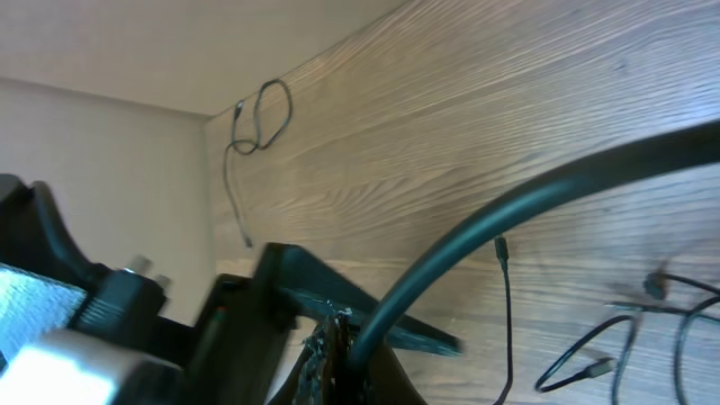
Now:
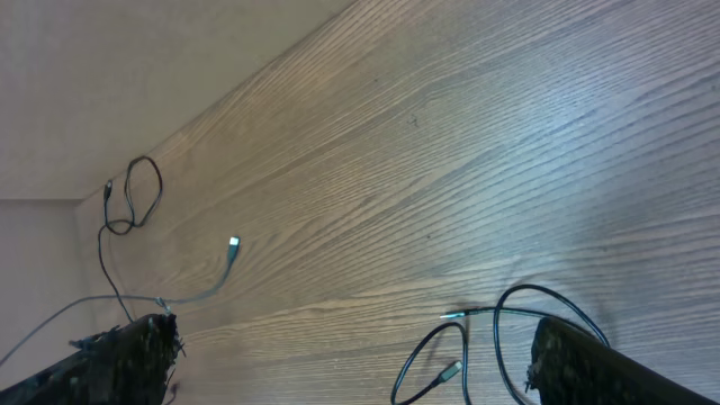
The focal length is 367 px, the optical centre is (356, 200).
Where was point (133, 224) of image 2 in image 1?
[257, 146]
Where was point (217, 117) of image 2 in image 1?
[362, 44]
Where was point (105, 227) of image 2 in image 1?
[231, 146]
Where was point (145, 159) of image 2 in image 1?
[278, 82]
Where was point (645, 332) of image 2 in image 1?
out of view
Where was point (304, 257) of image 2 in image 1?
[437, 207]
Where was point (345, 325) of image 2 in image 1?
[472, 288]
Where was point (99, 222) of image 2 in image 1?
[226, 140]
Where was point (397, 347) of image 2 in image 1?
[533, 324]
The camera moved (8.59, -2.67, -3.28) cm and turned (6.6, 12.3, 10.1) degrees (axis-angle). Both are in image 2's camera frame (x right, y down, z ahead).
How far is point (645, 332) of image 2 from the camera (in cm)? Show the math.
Same point in image 1: out of view, so can't triangulate
Depth by eye ≈ 34.0 cm
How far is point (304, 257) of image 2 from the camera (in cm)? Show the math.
Same point in image 1: (437, 207)
Lens distortion: small
Without the rotation = (437, 207) rotated by (-6.6, -12.3, -10.1) degrees = (361, 242)
Parallax in x = 361 - 304 = 57 px
Pixels from centre = 361 - 356 = 5 px
Depth = (focal length · move right - pixels from centre · move ahead) / parallax = (367 · 8.59 - 5 · (-3.28)) / 57 = (3152.53 - (-16.4)) / 57 = 3168.93 / 57 = 55.6 cm
